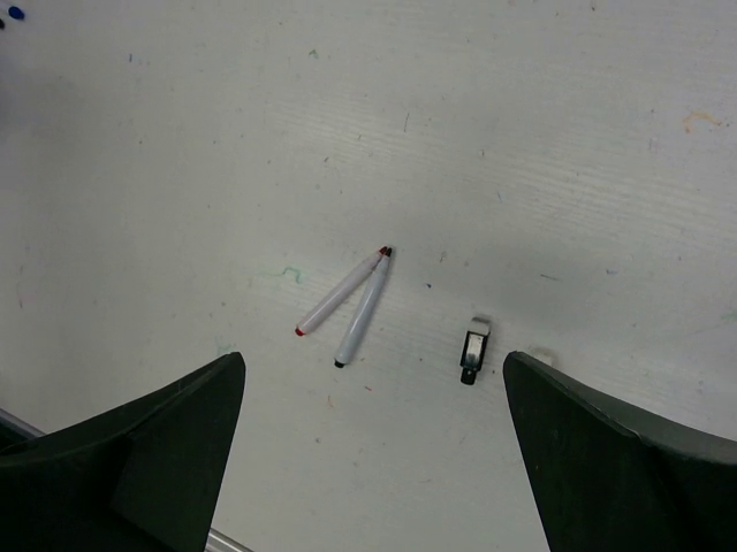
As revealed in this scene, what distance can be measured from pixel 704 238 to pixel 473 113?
0.14 metres

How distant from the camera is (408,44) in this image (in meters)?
0.27

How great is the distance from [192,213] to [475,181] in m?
0.21

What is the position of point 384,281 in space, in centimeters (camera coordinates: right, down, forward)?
(0.4, -0.1, 29.3)

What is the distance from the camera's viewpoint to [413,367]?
0.29 metres

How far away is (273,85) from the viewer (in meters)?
0.31

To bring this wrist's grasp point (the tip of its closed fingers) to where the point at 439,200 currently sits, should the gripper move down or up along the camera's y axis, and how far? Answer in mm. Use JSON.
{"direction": "up", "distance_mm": 68}

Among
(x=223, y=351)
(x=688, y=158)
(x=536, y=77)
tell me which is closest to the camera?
(x=688, y=158)

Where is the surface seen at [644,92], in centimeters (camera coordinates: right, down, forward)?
(14.0, -10.0, 23.5)

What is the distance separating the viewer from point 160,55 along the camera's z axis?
336mm

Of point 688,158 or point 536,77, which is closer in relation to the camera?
point 688,158

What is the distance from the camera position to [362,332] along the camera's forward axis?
303 mm

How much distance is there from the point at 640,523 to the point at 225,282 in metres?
0.31

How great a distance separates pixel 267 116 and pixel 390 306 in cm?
15.6

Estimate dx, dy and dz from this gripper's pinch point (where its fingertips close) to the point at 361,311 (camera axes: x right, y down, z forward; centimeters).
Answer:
(-1.0, 0.1, 14.9)

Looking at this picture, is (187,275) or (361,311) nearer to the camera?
(361,311)

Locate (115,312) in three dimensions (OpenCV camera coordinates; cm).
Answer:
(-22.2, 2.5, 38.0)

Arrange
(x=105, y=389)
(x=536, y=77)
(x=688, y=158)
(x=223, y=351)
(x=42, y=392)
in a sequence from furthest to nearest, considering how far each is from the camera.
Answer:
1. (x=42, y=392)
2. (x=105, y=389)
3. (x=223, y=351)
4. (x=536, y=77)
5. (x=688, y=158)

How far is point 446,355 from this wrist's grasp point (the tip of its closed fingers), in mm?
147

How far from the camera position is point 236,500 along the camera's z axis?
359 millimetres

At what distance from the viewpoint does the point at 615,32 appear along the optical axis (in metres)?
0.24

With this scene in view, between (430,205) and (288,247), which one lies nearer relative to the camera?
(430,205)

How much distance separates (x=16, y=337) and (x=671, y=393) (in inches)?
21.21

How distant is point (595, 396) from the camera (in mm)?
101

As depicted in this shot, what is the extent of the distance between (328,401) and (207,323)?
0.372 feet

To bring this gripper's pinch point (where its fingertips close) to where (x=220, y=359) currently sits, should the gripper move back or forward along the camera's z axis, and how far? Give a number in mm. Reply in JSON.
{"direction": "back", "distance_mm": 19}

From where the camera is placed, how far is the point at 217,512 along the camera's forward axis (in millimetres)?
367
